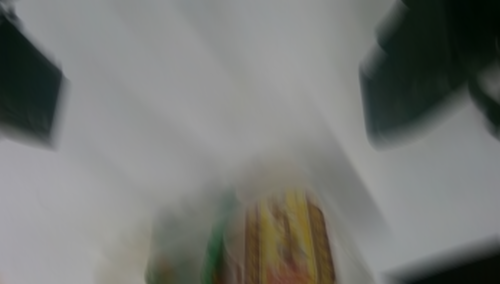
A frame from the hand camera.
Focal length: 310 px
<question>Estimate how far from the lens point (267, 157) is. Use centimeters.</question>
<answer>25.2 centimetres</answer>
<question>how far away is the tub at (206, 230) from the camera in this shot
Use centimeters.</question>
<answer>22.7 centimetres</answer>
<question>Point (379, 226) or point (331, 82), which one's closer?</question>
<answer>Point (331, 82)</answer>
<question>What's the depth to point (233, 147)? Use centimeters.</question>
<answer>24.2 centimetres</answer>
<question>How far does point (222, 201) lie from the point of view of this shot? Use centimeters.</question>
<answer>24.4 centimetres</answer>
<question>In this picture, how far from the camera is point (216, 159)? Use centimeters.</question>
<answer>24.7 centimetres</answer>
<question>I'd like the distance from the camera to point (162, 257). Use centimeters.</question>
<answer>23.4 centimetres</answer>
